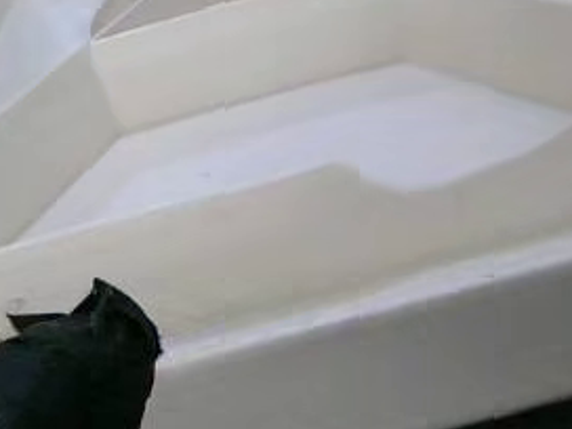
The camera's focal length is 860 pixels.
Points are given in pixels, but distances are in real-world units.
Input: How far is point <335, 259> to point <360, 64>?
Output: Close to 110 mm.
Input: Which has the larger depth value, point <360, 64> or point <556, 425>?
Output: Point <360, 64> is deeper.
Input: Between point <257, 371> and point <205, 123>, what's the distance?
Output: They're about 133 mm apart.
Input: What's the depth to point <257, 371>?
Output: Depth: 133 mm.
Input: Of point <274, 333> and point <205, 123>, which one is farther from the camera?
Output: That would be point <205, 123>.
